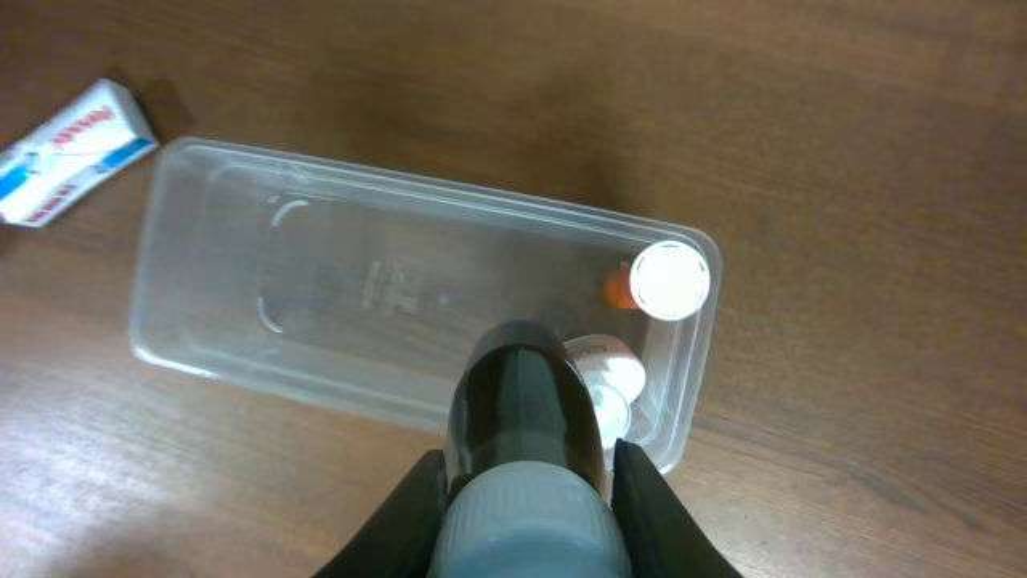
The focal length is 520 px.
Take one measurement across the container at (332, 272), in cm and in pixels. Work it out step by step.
Actual span ≈ 36.8 cm
Opposite edges: (140, 252), (705, 354)
Span in the image = sqrt((705 - 140)^2 + (354 - 252)^2) = 574 px
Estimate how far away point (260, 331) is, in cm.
39.7
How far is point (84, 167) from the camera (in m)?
0.383
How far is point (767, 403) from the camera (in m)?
0.361
